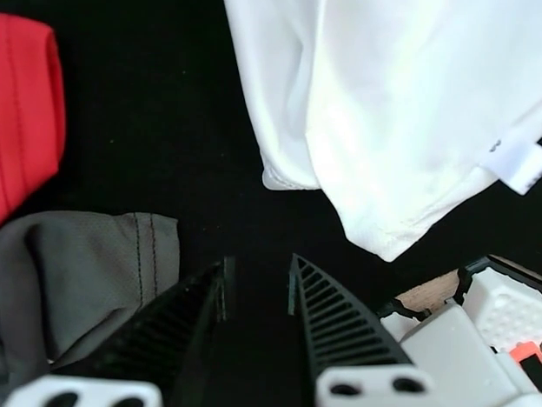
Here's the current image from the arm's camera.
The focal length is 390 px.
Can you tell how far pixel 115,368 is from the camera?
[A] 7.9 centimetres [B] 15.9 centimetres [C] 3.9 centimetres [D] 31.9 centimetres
[A] 7.9 centimetres
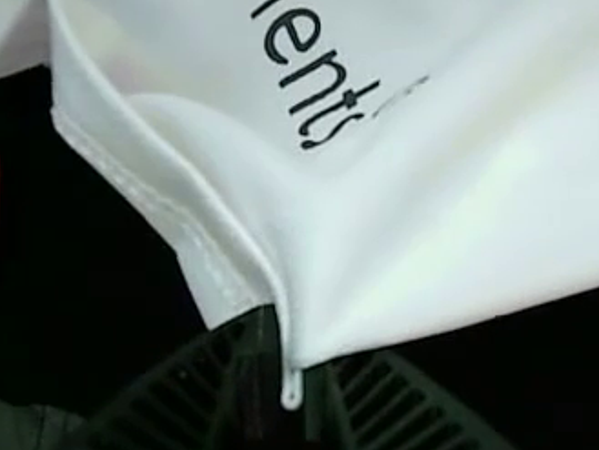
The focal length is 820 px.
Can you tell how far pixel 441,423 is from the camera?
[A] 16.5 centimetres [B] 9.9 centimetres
[B] 9.9 centimetres
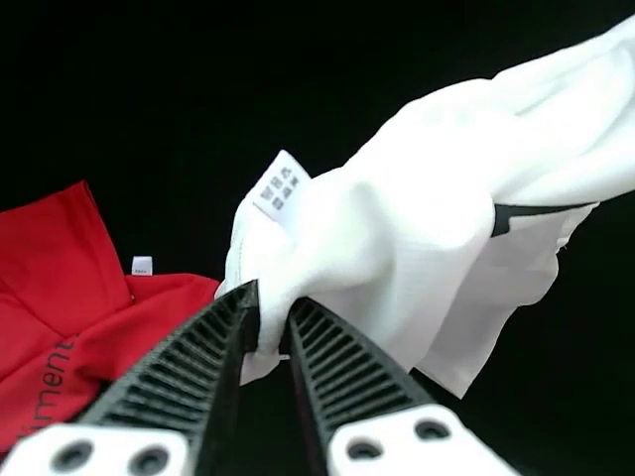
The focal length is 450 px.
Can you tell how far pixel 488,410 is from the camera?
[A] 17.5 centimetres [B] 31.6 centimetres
[B] 31.6 centimetres
